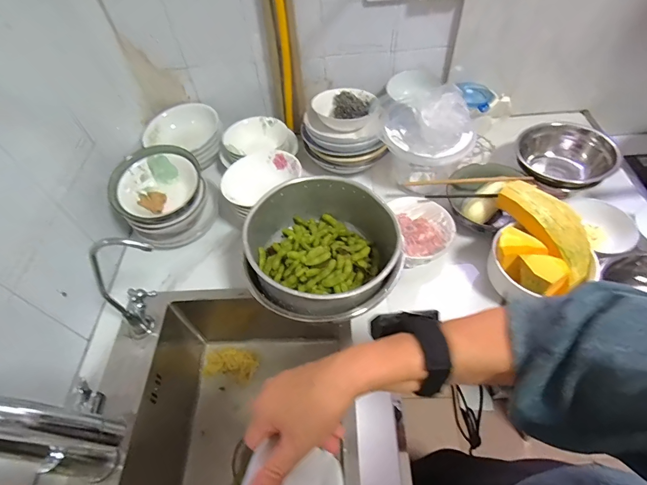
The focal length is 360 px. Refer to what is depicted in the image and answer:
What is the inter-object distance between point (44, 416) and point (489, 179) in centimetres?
71.4

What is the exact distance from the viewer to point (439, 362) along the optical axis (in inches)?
11.32

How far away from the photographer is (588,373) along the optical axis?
0.814ft

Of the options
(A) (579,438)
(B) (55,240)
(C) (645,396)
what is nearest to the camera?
(C) (645,396)

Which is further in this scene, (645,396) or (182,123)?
(182,123)

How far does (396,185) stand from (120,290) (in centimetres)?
57.9

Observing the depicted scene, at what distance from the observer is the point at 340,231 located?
649 mm

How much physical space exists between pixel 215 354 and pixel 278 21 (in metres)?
0.68

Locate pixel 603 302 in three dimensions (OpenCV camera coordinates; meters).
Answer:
(0.214, 0.046, 0.279)

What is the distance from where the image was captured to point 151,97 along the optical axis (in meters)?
0.84

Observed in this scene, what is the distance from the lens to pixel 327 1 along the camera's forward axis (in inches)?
27.82

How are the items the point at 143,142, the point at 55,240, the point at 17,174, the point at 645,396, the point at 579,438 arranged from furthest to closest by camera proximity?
the point at 143,142 → the point at 55,240 → the point at 17,174 → the point at 579,438 → the point at 645,396

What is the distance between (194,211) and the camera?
68.1 centimetres

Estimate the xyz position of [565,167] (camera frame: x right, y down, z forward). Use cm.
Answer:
(50.5, -15.7, 76.2)

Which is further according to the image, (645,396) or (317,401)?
(317,401)

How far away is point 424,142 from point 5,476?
30.45 inches

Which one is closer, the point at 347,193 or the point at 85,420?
the point at 85,420

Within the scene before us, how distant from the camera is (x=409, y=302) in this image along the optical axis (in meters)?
0.63

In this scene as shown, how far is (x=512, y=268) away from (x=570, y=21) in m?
0.57

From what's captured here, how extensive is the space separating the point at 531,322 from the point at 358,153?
52.8 cm

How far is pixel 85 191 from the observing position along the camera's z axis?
617 millimetres

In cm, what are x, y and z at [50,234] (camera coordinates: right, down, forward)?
(-40.7, -1.1, 54.1)

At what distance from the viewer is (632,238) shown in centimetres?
61.1
